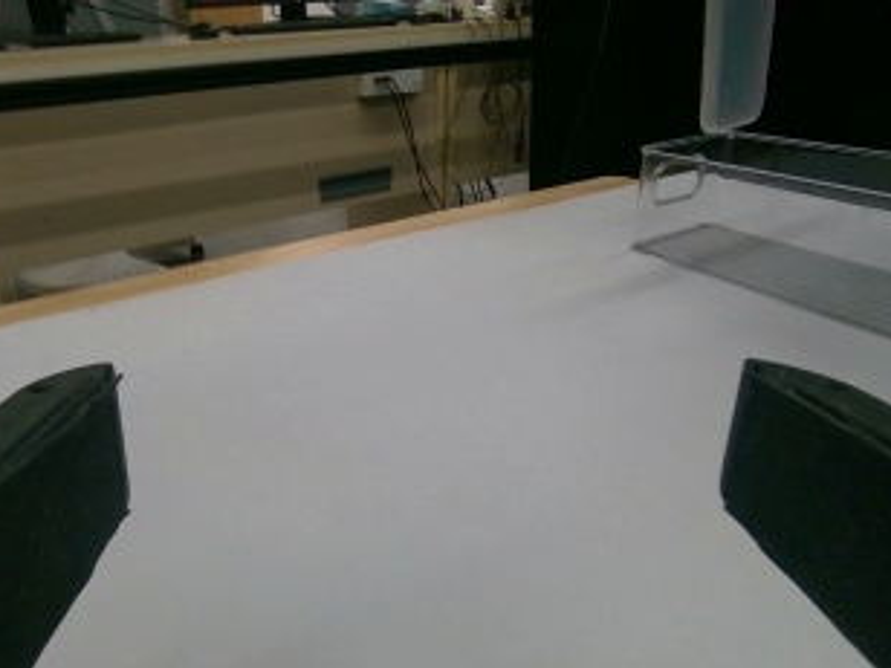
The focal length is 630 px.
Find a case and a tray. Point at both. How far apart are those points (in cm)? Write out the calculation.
Case: pixel (739, 56), depth ≈ 36.6 cm
Tray: pixel (814, 218), depth ≈ 37.0 cm
Gap in the image plane ≈ 10.6 cm
Depth gap = 37.0 - 36.6 = 0.4 cm
Distance = √(gap in the image plane² + depth gap²) = √(10.6² + 0.4²) = 10.6 cm
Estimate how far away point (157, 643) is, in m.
0.19
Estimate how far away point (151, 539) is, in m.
0.23
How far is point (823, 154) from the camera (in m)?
0.42
